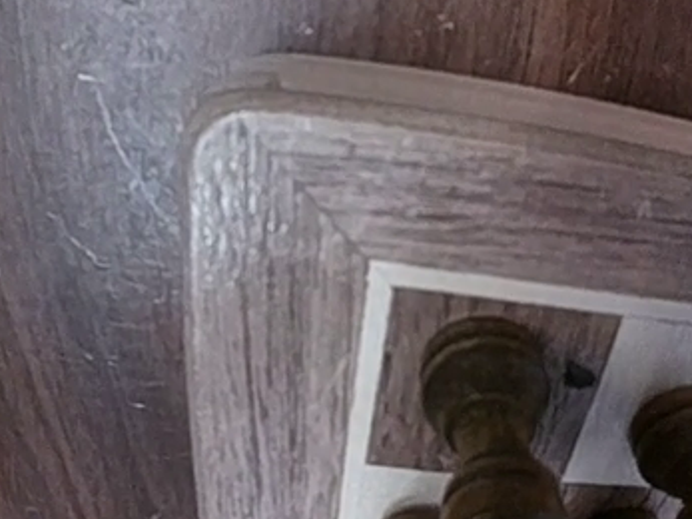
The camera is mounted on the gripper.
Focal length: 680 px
Question: Depth estimate for point 607,70, please. Measure in centimetres. Just the number.
Answer: 9.1

Question: how far away is point 647,34 from the camera in this shot
Measure in centimetres. Just the number.
Answer: 8.8

Question: camera to point 455,240 distance pls
Measure in centimetres. Just the number.
Answer: 7.9

Question: Estimate, in the real 3D scene, the distance from point 260,134 to point 455,240. Measure in centimetres. Just the number.
Answer: 2.6

Question: Let me check the distance from point 344,404 to point 262,410. Measure in centimetres. Just the number.
Answer: 1.2

Question: Tell me how far into the scene point 262,410 sits, measured from the camera. Measure in centimetres. Just the number.
Answer: 9.3

